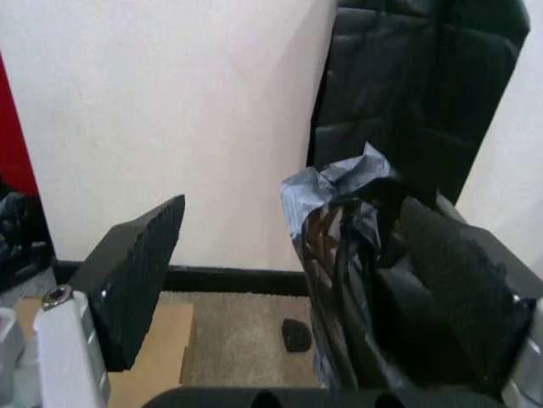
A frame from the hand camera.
Input: What's the camera's distance to the spot at pixel (215, 152)?
Output: 488 mm.
Input: More than 700 mm between the camera and the spot at pixel (80, 43)?
Output: No.
Input: the depth at the spot at pixel (434, 28)?
Output: 397 mm.
Input: Can you estimate how far the spot at pixel (80, 43) is from the spot at pixel (295, 168)?
Output: 372 mm.
Input: From the camera, how far is the spot at pixel (236, 76)?
Output: 439 mm.
Input: Is the camera more than 300 mm away from the spot at pixel (203, 263)?
Output: Yes.
